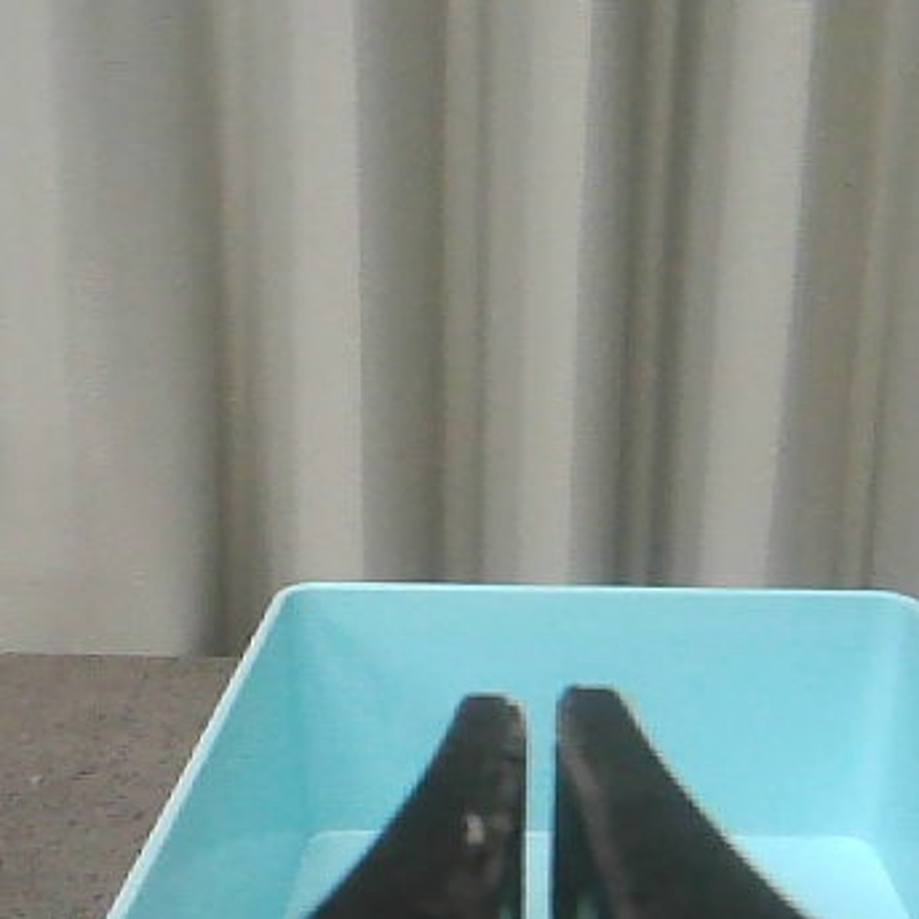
Is the blue box located at (834, 730) sitting left or right of the fingertips? -> Right.
how far ahead along the gripper direction is the blue box located at (834, 730)
No need to be exact. -> 34 cm.
